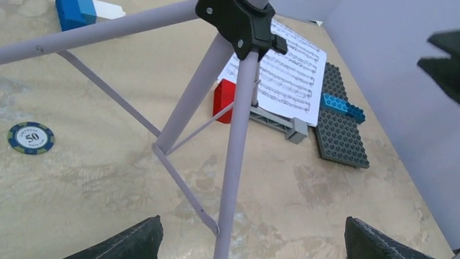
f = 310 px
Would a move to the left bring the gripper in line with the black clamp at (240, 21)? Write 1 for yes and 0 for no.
1
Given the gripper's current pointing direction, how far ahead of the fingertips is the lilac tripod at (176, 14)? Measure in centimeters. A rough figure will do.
Roughly 15 centimeters.
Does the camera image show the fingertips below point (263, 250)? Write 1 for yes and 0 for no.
0.
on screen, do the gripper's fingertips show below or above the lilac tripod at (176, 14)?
The gripper's fingertips appear below the lilac tripod at (176, 14) in the picture.
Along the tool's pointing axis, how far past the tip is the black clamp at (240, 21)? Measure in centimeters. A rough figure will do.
14 centimeters ahead.
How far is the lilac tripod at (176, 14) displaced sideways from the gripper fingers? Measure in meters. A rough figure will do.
About 0.06 meters left, I think.
